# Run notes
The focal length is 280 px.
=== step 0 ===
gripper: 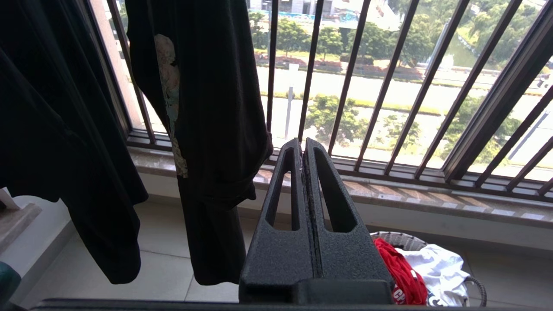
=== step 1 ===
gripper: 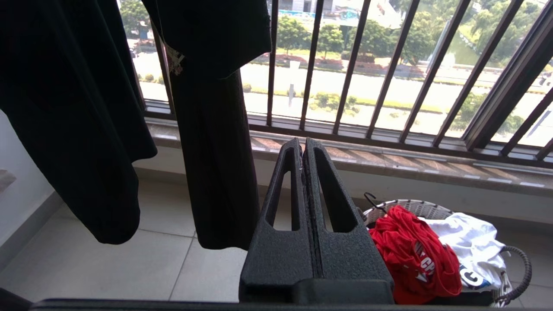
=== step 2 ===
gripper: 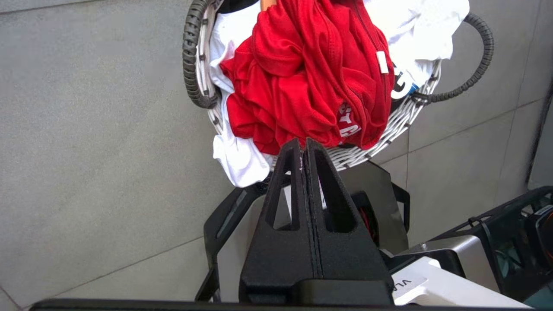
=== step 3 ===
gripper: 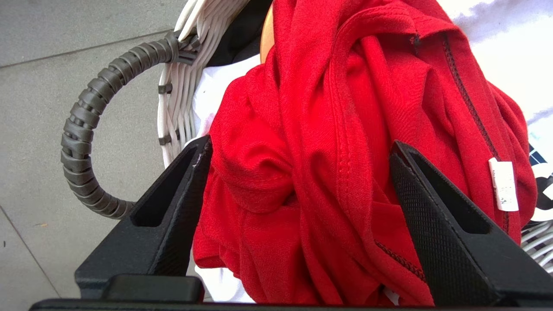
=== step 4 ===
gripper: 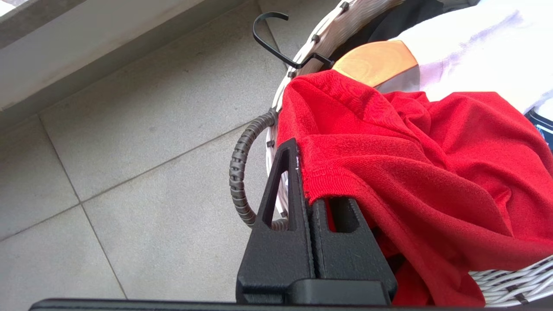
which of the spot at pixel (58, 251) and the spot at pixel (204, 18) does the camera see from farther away spot at pixel (58, 251)
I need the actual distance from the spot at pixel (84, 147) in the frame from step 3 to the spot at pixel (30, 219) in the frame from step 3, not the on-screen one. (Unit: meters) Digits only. 0.69
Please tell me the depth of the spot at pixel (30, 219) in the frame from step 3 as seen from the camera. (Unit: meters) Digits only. 0.63
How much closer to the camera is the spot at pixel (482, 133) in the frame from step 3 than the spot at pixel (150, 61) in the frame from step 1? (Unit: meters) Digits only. 0.97
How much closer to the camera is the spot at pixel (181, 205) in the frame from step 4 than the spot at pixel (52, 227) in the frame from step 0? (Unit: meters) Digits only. 0.53
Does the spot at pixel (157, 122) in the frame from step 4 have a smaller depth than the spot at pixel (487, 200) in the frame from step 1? Yes.
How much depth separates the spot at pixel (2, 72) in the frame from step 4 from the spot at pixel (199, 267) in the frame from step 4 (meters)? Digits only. 0.21
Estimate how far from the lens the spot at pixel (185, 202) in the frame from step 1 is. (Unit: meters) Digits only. 1.27
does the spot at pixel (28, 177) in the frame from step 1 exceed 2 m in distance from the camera No.
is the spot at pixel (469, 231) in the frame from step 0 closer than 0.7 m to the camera No.
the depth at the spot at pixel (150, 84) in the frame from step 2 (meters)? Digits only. 0.65
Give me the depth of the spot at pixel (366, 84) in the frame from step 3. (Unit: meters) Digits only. 0.14
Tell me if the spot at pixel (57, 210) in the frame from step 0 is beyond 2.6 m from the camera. No.
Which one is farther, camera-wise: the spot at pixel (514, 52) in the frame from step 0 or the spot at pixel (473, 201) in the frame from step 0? spot at pixel (473, 201) in the frame from step 0
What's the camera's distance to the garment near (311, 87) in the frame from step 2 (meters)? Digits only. 0.29
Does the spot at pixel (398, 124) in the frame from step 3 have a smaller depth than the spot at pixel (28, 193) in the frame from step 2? Yes.
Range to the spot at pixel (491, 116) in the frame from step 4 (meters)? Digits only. 0.20
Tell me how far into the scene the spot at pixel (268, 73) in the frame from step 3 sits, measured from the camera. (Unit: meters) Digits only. 0.15
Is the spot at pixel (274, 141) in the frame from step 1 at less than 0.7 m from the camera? No.
